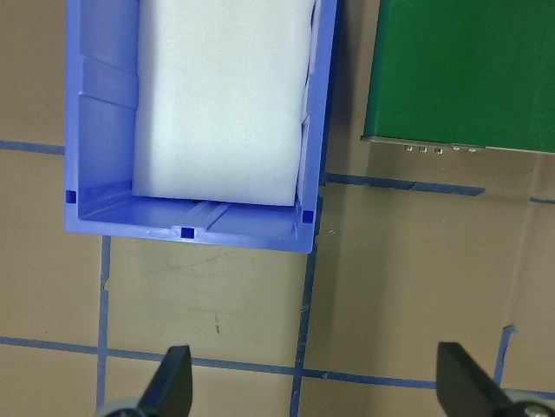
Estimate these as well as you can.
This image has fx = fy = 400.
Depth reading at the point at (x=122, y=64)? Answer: 15.1 in
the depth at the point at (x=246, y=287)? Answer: 18.7 in
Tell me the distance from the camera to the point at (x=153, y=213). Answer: 15.1 in
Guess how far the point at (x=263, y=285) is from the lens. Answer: 18.7 in
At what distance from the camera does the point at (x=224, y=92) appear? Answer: 16.2 in
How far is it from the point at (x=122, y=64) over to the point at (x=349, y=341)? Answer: 15.4 in
